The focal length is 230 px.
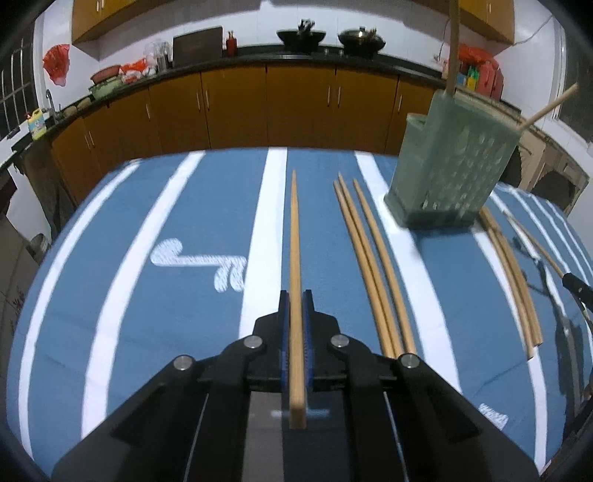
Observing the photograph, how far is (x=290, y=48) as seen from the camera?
3.494ft

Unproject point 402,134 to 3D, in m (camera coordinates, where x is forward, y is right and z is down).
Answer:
(1.240, 0.689, -0.699)

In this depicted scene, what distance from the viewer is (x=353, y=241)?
205mm

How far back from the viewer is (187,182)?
10.55 inches

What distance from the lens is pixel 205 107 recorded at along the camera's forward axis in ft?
3.657

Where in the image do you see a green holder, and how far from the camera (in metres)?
[452,163], 0.162 metres

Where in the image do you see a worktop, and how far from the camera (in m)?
(111, 297), 0.151 m

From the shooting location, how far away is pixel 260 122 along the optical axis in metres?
1.216

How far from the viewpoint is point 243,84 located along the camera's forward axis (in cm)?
103.4

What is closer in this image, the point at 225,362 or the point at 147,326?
the point at 225,362

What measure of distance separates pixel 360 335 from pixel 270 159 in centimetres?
25.7

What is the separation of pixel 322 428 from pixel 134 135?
5.881 ft

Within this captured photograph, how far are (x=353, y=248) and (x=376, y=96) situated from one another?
1293mm

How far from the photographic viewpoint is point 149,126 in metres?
1.145

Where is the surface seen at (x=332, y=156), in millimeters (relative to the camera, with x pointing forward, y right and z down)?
(321, 54, -127)

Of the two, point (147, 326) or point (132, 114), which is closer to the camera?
point (147, 326)

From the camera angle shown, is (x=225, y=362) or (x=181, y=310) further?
(x=181, y=310)

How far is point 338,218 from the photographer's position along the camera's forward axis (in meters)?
0.229

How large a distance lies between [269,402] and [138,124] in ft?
5.609
